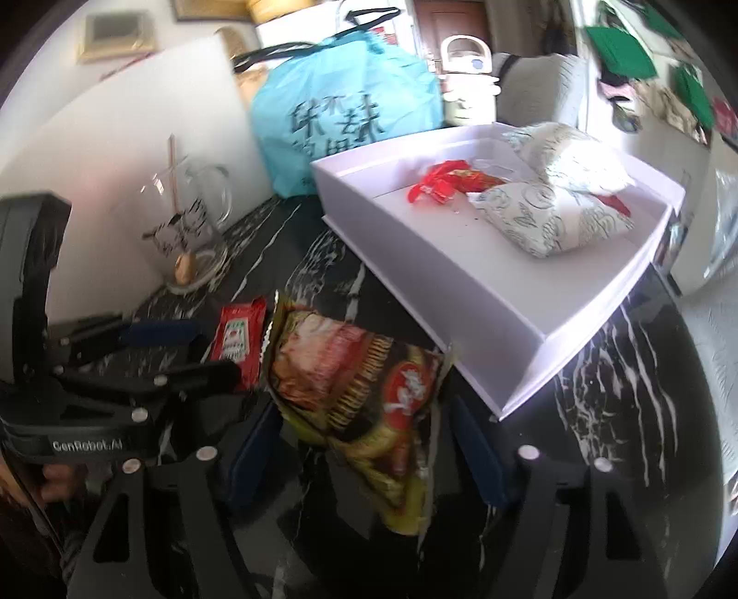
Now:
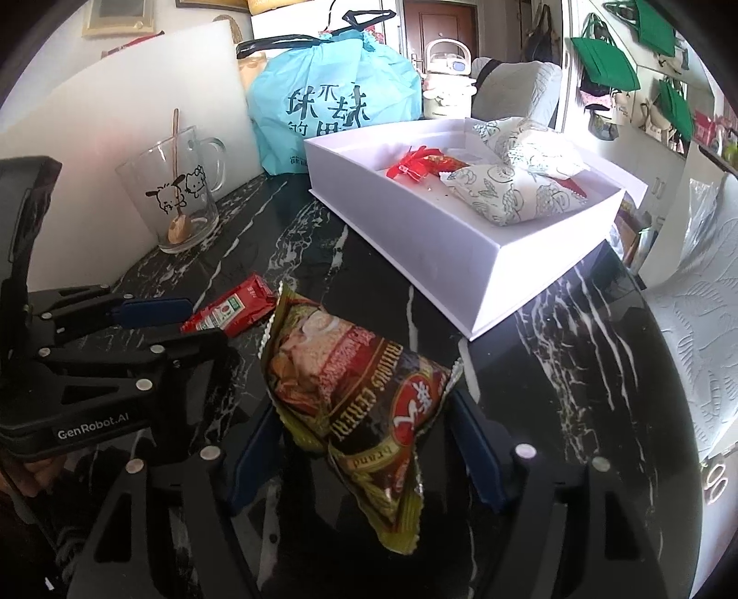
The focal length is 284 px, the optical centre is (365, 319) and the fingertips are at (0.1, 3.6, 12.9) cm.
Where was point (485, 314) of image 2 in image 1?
[522, 391]
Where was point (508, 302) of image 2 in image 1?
[548, 370]
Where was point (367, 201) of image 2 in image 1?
[383, 238]
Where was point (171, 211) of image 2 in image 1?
[172, 252]
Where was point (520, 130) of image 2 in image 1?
[557, 139]
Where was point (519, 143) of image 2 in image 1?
[558, 156]
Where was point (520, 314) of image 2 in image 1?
[560, 378]
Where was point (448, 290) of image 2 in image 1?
[479, 360]
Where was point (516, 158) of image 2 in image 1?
[555, 175]
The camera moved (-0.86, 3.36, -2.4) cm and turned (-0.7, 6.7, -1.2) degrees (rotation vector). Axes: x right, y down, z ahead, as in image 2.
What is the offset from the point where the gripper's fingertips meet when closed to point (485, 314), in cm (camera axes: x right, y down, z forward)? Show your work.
In image 1: (522, 391)
Lens distortion: too large to triangulate
Estimated depth: about 13.5 cm
Right of the camera: about 6.1 cm
Down from the camera: about -0.3 cm
From the fingertips = (right, down, depth) - fingertips = (6.1, -0.3, 13.5) - (0.1, 3.6, 12.9) = (6.0, -3.9, 0.6) cm
Between the fingers? no
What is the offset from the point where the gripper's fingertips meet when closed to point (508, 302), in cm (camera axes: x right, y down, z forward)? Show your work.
In image 1: (548, 370)
Lens distortion: too large to triangulate
Estimated depth: about 14.2 cm
Right of the camera: about 7.8 cm
Down from the camera: about -0.9 cm
From the fingertips = (right, down, depth) - fingertips = (7.8, -0.9, 14.2) - (0.1, 3.6, 12.9) = (7.7, -4.5, 1.3) cm
Between the fingers? no
